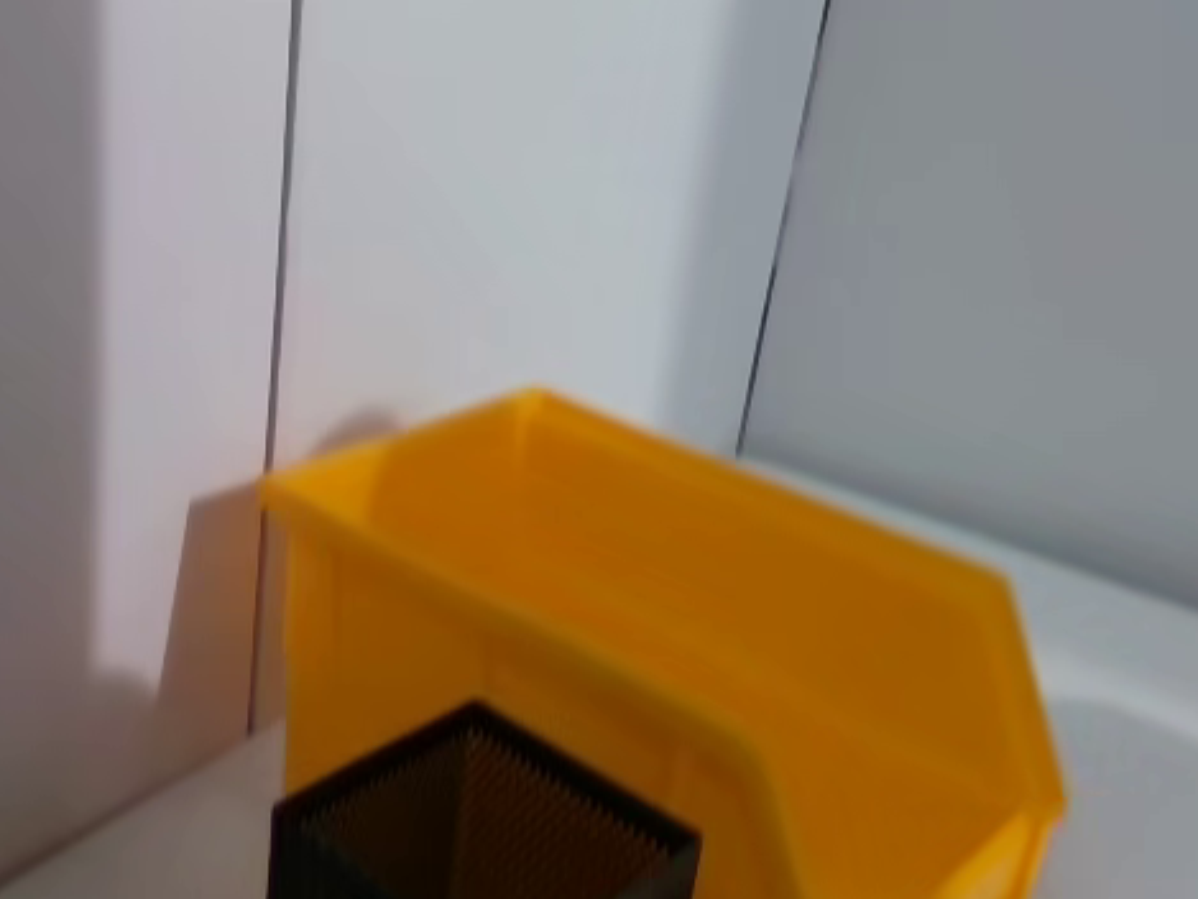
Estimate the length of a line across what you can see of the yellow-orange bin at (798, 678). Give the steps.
True size ≈ 24.5 cm
Opposite edges: (287, 581), (1031, 888)
Size in pixels = √((1031 − 287)² + (888 − 581)²) = 805 px
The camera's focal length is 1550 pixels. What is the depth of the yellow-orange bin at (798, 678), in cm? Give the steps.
Depth = focal length × true size ÷ size in pixels = 1550 × 24.5 ÷ 805 = 47.2 cm
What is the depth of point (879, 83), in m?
0.786
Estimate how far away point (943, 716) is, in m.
0.487
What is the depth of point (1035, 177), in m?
0.754
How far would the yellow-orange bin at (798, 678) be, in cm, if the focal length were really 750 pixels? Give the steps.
Depth = focal length × true size ÷ size in pixels = 750 × 24.5 ÷ 805 = 22.8 cm
